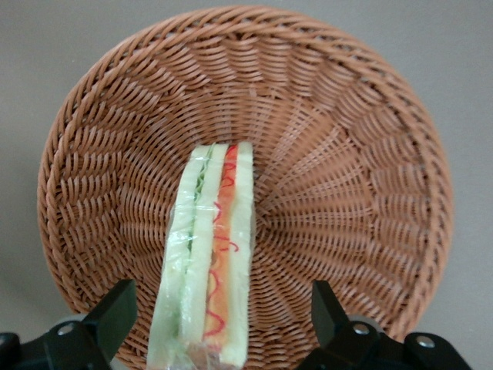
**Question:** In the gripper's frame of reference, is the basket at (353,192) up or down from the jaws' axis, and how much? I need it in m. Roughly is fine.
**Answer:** Shift 0.04 m up.

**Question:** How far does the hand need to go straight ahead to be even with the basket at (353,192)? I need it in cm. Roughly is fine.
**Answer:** About 8 cm, forward only.

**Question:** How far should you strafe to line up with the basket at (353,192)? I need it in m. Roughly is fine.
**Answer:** Roughly 0.10 m right.

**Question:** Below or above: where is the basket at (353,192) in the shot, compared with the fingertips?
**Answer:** The basket at (353,192) appears above the fingertips in the shot.

